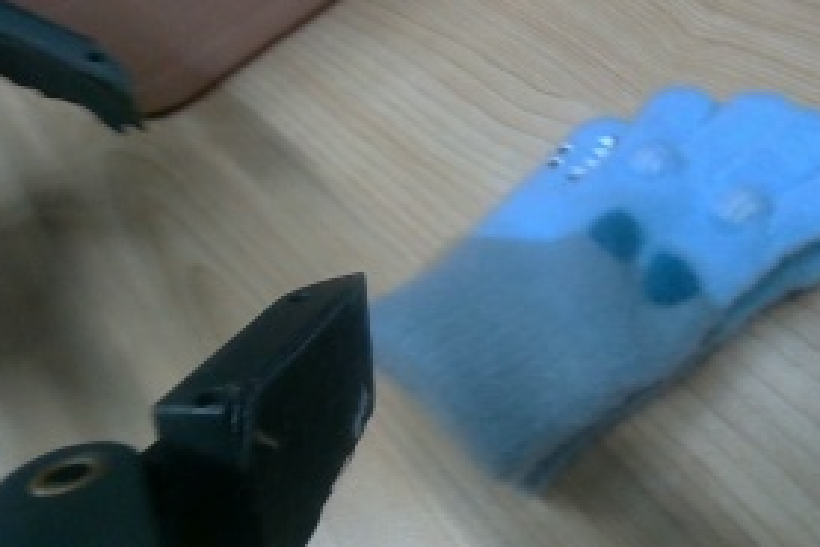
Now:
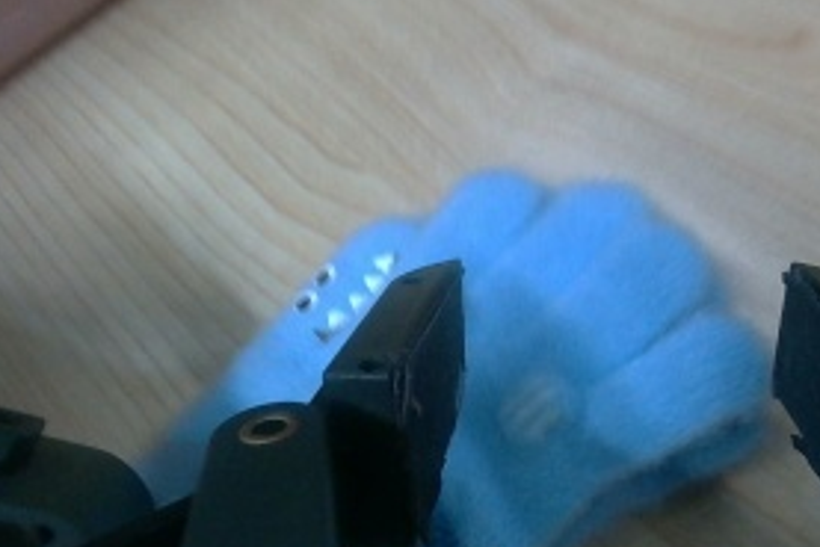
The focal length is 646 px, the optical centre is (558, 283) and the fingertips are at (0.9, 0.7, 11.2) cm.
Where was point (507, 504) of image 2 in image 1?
[726, 251]
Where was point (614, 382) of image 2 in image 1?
[786, 197]
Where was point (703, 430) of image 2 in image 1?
out of view
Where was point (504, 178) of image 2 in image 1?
[689, 92]
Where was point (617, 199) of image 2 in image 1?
[773, 100]
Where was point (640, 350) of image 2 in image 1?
[803, 180]
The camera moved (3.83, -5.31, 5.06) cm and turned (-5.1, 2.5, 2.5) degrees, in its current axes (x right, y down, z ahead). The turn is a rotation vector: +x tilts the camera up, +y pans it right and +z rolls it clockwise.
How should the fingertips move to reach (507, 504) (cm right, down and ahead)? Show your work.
In image 1: (726, 251)
Lens distortion: small
Without the rotation = (726, 251) rotated by (5.1, -2.5, -2.5) degrees = (695, 187)
Disparity in y = 187 - 504 = -317 px
Pixels from centre = 187 - 283 = -96 px
Depth = (focal length * move down - pixels from centre * move ahead) / disparity = (646 * (-5.31) - (-96) * 5.06) / (-317) = (-3430.26 - (-485.76)) / (-317) = -2944.5 / (-317) = 9.3 cm
Right of the camera = (x - centre x) * depth / focal length = (507 - 558) * 9.3 / 646 = -0.7 cm
Down from the camera = (y - centre y) * depth / focal length = (504 - 283) * 9.3 / 646 = 3.2 cm
Offset = (right, down, depth) - fingertips = (-0.7, 3.2, 9.3) - (0.9, 0.7, 11.2) = (-1.6, 2.5, -1.9) cm
Between the fingers? no
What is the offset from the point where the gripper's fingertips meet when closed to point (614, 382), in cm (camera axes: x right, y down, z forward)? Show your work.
In image 1: (786, 197)
Lens distortion: small
Without the rotation = (786, 197) rotated by (5.1, -2.5, -2.5) degrees = (753, 130)
Disparity in y = 130 - 382 = -252 px
Pixels from centre = 130 - 283 = -153 px
Depth = (focal length * move down - pixels from centre * move ahead) / disparity = (646 * (-5.31) - (-153) * 5.06) / (-252) = (-3430.26 - (-774.18)) / (-252) = -2656.08 / (-252) = 10.5 cm
Right of the camera = (x - centre x) * depth / focal length = (614 - 558) * 10.5 / 646 = 0.9 cm
Down from the camera = (y - centre y) * depth / focal length = (382 - 283) * 10.5 / 646 = 1.6 cm
Offset = (right, down, depth) - fingertips = (0.9, 1.6, 10.5) - (0.9, 0.7, 11.2) = (0.0, 0.9, -0.7) cm
Between the fingers? yes
